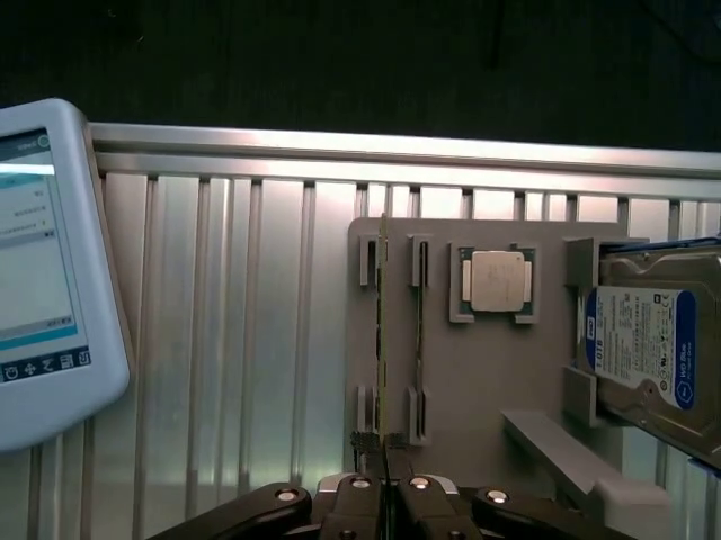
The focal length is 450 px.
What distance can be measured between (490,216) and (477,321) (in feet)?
0.262

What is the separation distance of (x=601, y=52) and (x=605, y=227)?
115.6 centimetres

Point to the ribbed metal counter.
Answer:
(225, 339)

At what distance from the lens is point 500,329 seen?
32.7 centimetres

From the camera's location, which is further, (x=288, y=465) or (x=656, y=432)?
(x=288, y=465)

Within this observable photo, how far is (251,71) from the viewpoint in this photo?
1.175 m

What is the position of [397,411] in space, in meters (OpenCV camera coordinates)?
(0.027, 0.100, 0.324)

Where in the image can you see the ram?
(382,326)

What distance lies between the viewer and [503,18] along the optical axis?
1155 millimetres

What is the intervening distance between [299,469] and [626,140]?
4.155ft

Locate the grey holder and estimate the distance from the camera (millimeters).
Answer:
(473, 381), 327 millimeters

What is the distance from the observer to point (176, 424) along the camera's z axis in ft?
1.092

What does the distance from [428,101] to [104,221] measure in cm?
104.1

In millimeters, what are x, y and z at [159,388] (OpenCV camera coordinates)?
(-151, 86, 333)

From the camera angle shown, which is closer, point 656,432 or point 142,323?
point 656,432

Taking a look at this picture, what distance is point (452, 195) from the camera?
1.102 feet

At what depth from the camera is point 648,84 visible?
3.962 ft

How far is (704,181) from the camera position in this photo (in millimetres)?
339

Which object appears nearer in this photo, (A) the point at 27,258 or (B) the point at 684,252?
(B) the point at 684,252

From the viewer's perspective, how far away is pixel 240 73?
117.4 centimetres
